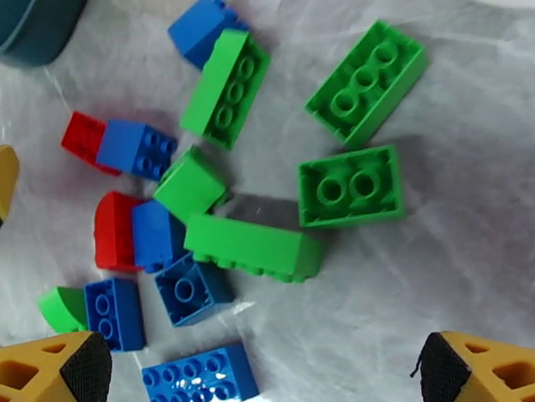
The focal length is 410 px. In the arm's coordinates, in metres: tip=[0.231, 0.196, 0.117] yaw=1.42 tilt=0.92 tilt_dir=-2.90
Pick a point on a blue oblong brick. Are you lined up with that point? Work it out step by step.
Blue oblong brick: pixel (200, 379)
Going straight down, the gripper lands at: (369, 324)
Gap right in the picture ≈ -0.085 m
Gap up in the picture ≈ -0.030 m
Picture right, in the arm's axes = (cos(yaw), sin(yaw)) = (cos(1.42), sin(1.42)) = (0.150, 0.989)
Picture up, in the arm's axes = (-sin(yaw), cos(yaw)) = (-0.989, 0.150)
Move = gap right * picture right + gap up * picture up = -0.085 * (0.150, 0.989) + (-0.030) * (-0.989, 0.150) = (0.017, -0.089) m
Target = tip + move = (0.231, 0.196) + (0.017, -0.089) = (0.248, 0.107) m
Distance to move = sqrt(0.017^2 + (-0.089)^2) = 0.091 m
Lined up (within 0.02 m)? 0.091 >= 0.02, so no
